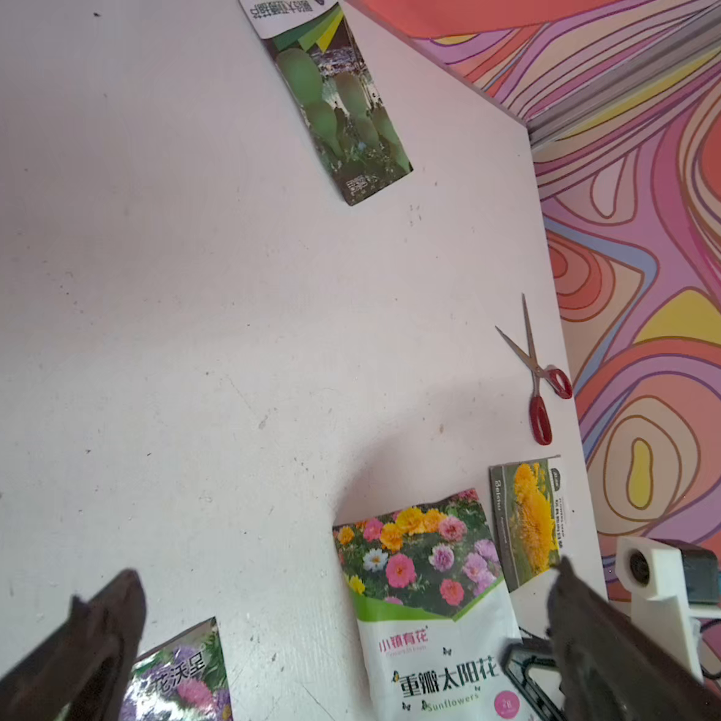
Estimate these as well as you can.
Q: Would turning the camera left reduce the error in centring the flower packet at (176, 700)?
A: Yes
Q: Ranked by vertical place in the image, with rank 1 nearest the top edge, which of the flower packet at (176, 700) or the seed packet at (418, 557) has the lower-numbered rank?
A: The seed packet
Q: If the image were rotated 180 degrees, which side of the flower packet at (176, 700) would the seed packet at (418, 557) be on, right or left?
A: Left
